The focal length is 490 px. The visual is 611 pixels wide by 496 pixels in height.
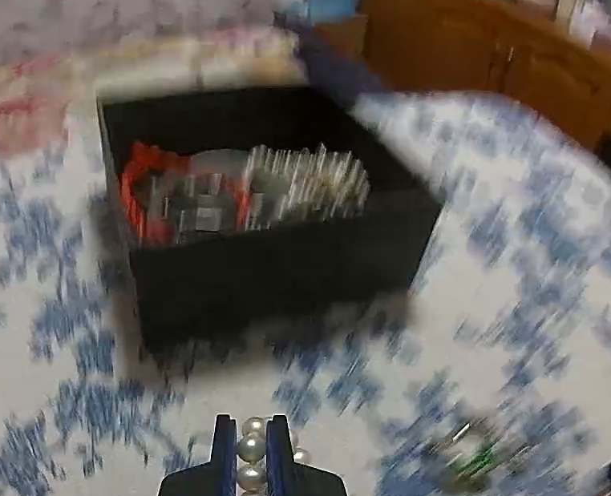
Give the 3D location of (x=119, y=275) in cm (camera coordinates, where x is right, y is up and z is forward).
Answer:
(-8.6, -1.2, 21.8)

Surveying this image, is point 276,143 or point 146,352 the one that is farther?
point 276,143

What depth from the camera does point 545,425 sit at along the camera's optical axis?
0.613ft

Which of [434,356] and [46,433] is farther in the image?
[434,356]

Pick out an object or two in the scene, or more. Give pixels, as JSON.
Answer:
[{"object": "white pearl necklace", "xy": [250, 450]}]

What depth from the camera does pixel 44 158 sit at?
0.286 m

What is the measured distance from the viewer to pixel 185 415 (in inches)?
6.66

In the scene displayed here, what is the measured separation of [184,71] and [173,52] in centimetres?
14.2

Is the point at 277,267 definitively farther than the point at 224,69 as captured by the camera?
No

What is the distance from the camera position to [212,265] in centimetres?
17.1

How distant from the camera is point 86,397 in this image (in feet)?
0.549

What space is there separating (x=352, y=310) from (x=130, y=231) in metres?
0.108

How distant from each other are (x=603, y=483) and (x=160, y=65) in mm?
1238

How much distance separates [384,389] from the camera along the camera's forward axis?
7.52 inches

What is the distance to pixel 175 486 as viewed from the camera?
88 millimetres

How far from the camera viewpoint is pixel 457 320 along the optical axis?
22.7 centimetres

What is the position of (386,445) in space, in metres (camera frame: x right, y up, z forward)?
(0.031, -0.073, 0.172)

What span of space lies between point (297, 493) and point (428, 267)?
18.2cm
